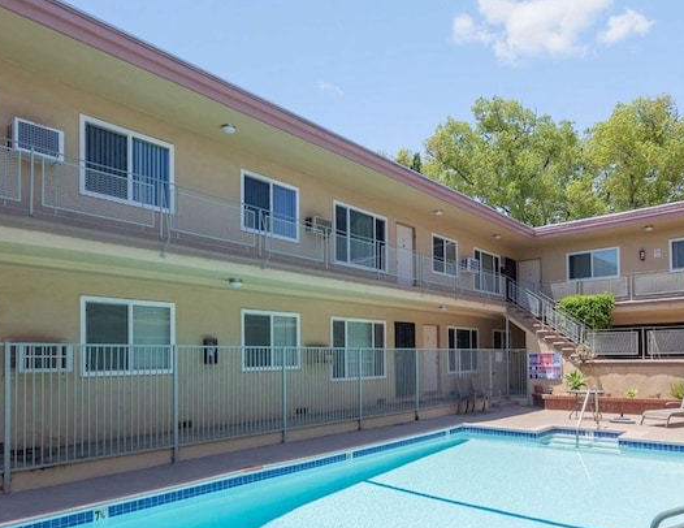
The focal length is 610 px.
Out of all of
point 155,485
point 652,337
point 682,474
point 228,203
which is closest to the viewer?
point 155,485

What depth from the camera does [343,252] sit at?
16.6 m

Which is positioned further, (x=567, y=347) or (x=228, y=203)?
(x=567, y=347)

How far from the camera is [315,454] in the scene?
1116 centimetres

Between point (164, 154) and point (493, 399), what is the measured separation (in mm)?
12820

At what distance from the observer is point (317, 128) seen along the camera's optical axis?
533 inches

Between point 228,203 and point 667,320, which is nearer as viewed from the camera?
point 228,203

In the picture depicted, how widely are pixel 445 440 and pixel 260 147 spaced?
26.4 feet

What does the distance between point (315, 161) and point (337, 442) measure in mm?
6665

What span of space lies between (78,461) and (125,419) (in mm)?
2083

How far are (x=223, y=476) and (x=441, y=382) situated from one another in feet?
36.3

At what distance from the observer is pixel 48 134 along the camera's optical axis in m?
10.2

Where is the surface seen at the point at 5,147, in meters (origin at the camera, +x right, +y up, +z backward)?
(-4.90, 1.70, -9.10)

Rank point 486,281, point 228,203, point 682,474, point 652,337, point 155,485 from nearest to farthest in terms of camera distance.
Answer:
point 155,485 < point 682,474 < point 228,203 < point 652,337 < point 486,281

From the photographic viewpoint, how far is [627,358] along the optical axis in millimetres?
19426

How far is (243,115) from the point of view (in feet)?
39.7

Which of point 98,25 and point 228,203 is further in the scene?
point 228,203

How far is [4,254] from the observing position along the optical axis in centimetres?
954

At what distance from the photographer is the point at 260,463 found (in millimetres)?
10268

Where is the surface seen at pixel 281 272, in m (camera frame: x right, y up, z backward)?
(-1.25, -0.18, -12.79)

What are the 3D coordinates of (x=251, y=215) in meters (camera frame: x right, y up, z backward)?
(-2.09, 1.13, -14.24)

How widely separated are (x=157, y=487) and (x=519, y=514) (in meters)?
5.08

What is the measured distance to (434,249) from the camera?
2142 centimetres
